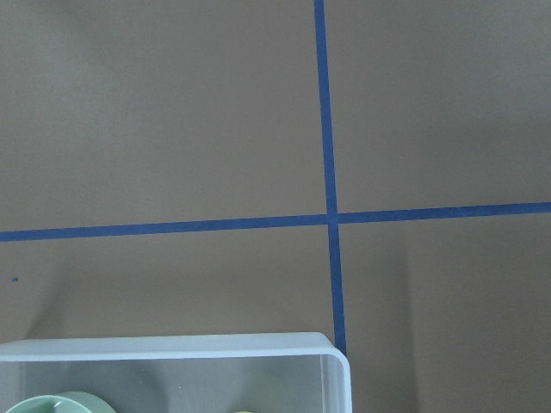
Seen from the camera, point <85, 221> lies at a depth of 16 inches.
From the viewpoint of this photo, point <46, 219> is 16 inches away.
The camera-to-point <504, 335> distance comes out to 14 inches.
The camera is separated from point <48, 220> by 16 inches.
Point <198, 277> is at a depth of 15 inches.
